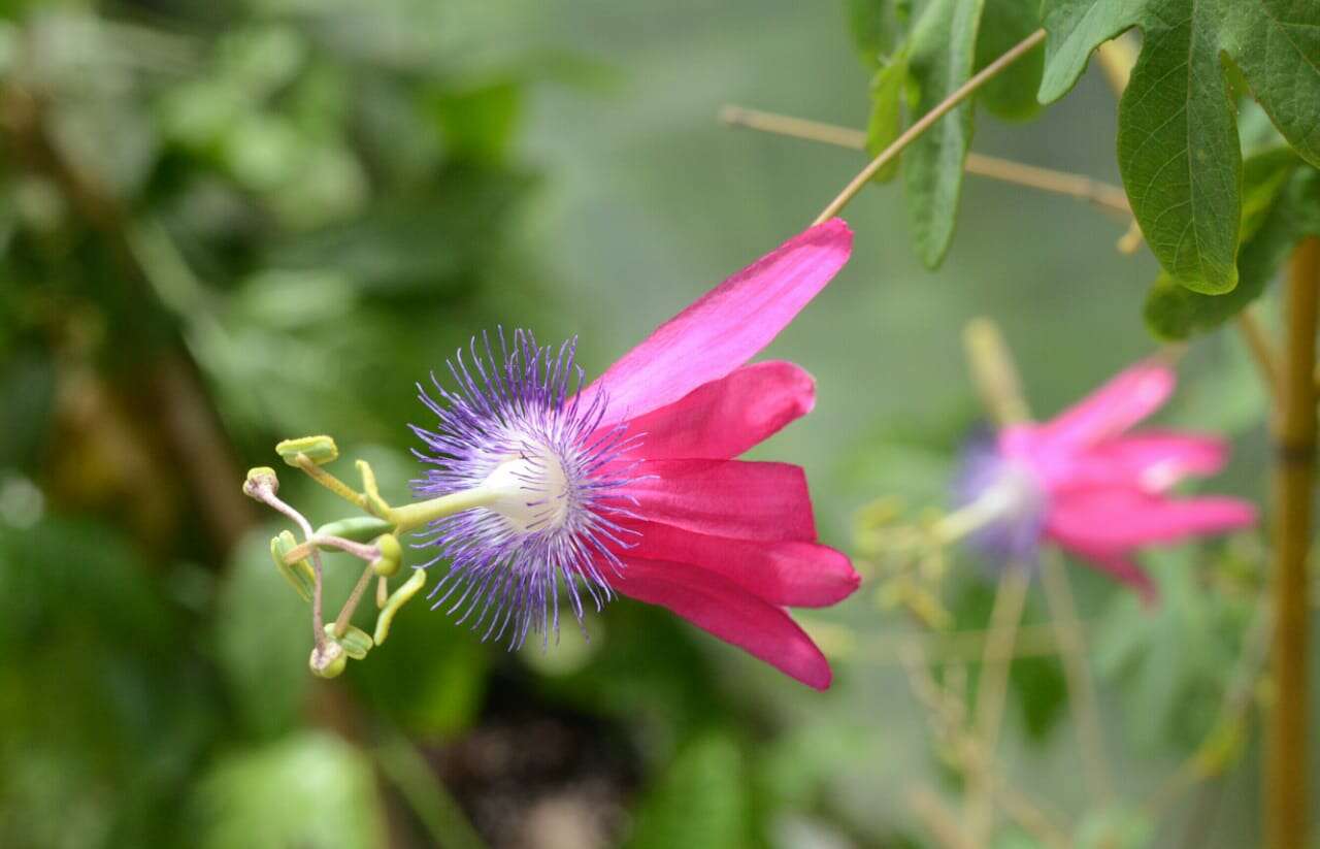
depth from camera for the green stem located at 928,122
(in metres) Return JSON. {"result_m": 0.225}
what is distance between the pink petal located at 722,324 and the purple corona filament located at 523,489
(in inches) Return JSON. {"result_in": 1.5}
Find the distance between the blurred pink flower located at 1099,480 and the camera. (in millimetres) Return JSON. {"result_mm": 367}
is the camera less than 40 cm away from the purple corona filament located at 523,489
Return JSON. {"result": true}
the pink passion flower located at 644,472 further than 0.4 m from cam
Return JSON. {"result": false}
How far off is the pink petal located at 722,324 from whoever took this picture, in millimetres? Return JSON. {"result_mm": 226}
